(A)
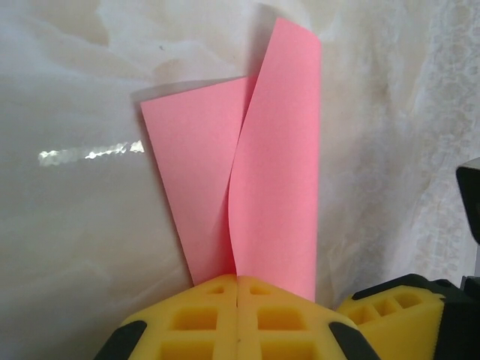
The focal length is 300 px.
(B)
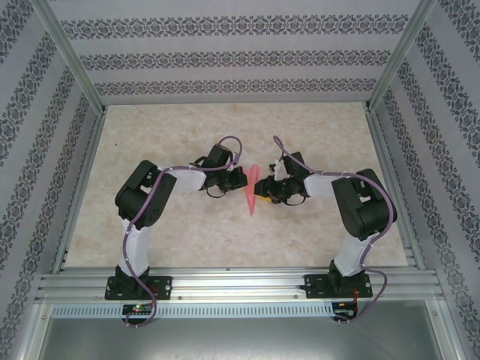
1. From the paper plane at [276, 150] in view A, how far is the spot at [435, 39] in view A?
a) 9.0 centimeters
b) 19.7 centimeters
b
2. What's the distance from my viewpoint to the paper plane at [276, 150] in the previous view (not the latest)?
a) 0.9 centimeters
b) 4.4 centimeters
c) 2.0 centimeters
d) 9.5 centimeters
d
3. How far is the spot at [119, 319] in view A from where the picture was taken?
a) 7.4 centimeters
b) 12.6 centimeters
a
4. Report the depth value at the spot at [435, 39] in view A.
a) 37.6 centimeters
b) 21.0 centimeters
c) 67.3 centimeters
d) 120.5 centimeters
b
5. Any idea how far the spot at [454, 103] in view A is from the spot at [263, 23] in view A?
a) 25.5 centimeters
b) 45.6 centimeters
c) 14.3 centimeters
a
